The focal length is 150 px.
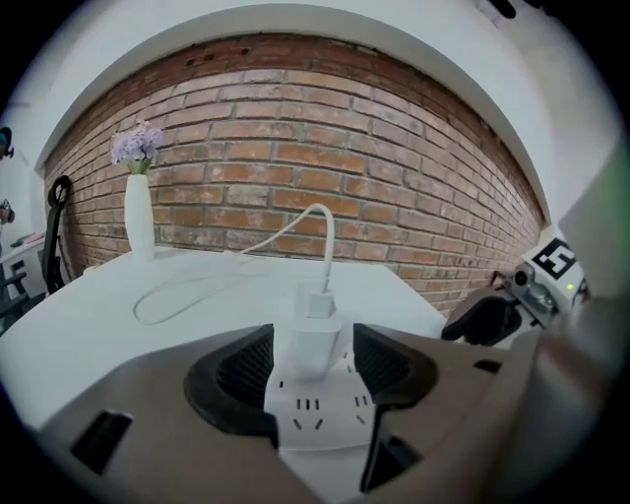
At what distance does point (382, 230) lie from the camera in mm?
422

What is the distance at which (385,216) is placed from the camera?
408 mm

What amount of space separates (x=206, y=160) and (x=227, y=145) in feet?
0.241

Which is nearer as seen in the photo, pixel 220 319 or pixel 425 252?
pixel 220 319

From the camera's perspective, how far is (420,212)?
41.6cm

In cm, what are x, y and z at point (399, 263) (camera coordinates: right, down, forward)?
(28.5, 3.8, 46.7)

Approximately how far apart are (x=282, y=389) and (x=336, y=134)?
49.1 centimetres

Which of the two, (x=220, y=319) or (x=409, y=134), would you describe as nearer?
(x=220, y=319)

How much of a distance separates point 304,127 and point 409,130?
31.4 cm

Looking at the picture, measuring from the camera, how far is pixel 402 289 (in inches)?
12.19

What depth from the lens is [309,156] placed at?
1.109 feet

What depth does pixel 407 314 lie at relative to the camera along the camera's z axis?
0.229 metres

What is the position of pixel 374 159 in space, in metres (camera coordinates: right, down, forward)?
(0.162, -0.253, 0.354)

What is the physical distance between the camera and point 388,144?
342 millimetres

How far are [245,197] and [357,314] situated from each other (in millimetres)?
372

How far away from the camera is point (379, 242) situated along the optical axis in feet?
1.422

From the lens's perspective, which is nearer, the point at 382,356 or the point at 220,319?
the point at 382,356

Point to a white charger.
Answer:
(316,339)
